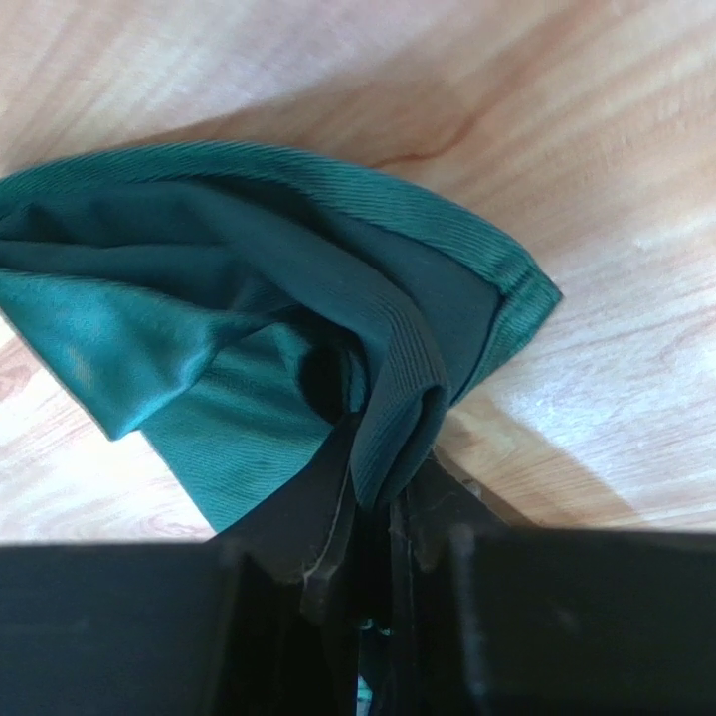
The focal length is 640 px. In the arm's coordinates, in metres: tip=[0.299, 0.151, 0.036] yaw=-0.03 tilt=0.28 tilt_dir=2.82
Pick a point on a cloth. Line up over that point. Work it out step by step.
Cloth: at (249, 289)
Spot straight below the gripper: (398, 355)
Offset right in the picture: about -0.032 m
Offset up in the picture: about 0.026 m
Picture right, in the arm's axes = (cos(yaw), sin(yaw)) = (cos(-0.03), sin(-0.03)) = (1.000, -0.030)
Picture up, in the arm's axes = (-sin(yaw), cos(yaw)) = (0.030, 1.000)
Move = offset right * picture right + offset up * picture up = -0.032 * (1.000, -0.030) + 0.026 * (0.030, 1.000) = (-0.031, 0.027) m
New position = tip + move = (0.299, 0.151) + (-0.031, 0.027) = (0.268, 0.178) m
Length of the move = sqrt((-0.031)^2 + 0.027^2) = 0.041 m
Lined up to begin with (within 0.02 m)? 0.041 >= 0.02, so no
